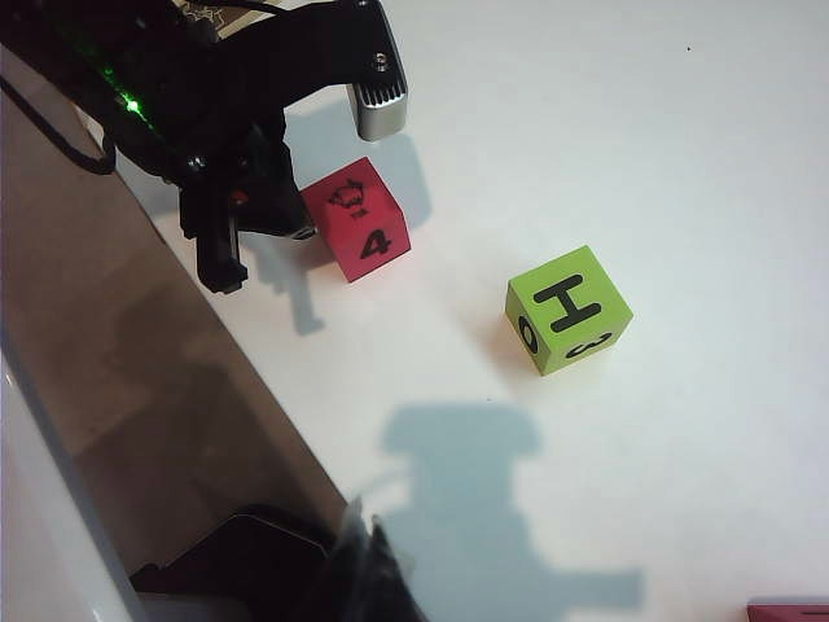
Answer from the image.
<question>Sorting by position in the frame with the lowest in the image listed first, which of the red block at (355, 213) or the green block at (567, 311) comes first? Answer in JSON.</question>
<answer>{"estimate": "the green block"}</answer>
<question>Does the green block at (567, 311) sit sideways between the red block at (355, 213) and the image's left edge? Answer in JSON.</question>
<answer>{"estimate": "no"}</answer>
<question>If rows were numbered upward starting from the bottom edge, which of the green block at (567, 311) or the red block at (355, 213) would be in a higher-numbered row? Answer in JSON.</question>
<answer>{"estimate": "the red block"}</answer>
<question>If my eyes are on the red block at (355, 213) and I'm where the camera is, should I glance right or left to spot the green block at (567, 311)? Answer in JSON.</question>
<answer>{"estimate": "right"}</answer>
